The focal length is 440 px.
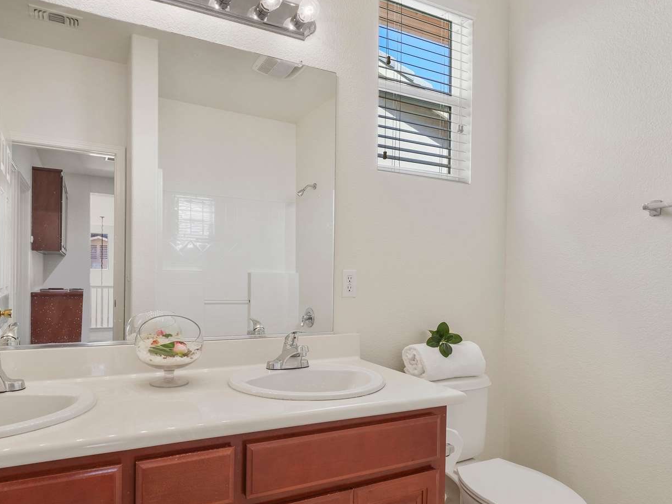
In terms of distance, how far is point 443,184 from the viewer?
2228 millimetres

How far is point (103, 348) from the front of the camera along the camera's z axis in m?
1.34

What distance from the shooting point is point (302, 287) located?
70.5 inches

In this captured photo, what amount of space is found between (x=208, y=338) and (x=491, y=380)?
5.02ft

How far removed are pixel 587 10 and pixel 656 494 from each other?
6.60ft

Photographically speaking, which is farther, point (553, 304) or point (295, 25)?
point (553, 304)

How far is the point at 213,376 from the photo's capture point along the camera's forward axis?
4.71ft

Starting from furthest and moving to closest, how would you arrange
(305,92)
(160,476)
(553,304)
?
(553,304)
(305,92)
(160,476)

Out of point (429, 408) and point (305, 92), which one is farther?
point (305, 92)

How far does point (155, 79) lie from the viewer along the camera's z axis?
1518 millimetres

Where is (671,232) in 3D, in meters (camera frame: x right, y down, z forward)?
(1.22, -0.06, 1.83)

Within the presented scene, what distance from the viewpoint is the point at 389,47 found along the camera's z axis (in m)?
2.15

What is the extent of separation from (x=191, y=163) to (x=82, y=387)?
0.84 meters

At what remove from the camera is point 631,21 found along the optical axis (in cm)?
200

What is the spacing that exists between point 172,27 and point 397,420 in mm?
1534

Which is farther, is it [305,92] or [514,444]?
[514,444]

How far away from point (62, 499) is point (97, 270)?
0.77 meters

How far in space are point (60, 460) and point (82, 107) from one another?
3.59 feet

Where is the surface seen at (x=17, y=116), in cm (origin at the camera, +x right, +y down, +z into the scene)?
(-100, -43, 128)

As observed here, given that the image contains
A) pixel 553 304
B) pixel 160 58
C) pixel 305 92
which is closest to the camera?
pixel 160 58

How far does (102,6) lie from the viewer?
1.43 metres

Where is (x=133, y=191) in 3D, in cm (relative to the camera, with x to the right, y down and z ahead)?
(-70, -21, 145)

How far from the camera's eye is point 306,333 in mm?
1784
